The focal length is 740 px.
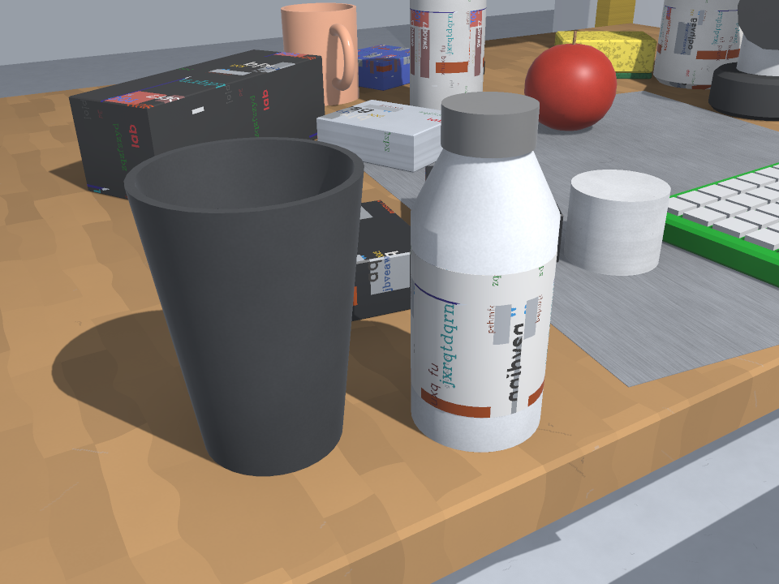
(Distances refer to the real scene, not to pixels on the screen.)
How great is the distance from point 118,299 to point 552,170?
0.313m

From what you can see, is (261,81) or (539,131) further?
(539,131)

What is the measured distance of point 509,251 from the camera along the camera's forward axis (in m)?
0.226

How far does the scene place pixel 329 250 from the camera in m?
0.216

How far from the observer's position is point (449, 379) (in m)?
0.250

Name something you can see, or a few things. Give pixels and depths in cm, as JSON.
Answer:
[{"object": "cylinder", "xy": [616, 221], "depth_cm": 36.9}]

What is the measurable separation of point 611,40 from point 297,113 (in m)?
0.389

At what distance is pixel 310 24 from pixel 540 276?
1.699 ft

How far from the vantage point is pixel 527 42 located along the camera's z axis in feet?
3.336

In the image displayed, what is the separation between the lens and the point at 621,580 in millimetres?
966

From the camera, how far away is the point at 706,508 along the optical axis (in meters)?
1.078

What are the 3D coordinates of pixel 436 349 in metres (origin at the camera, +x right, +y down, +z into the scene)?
(0.016, 0.019, 0.248)

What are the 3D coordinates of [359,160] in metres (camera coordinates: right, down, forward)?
(-0.009, -0.042, 0.235)

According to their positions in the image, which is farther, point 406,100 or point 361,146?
point 406,100

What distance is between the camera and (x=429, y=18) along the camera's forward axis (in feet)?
2.026

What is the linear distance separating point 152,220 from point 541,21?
5.729m

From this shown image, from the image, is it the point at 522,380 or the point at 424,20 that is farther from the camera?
the point at 424,20

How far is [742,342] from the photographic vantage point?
1.058ft
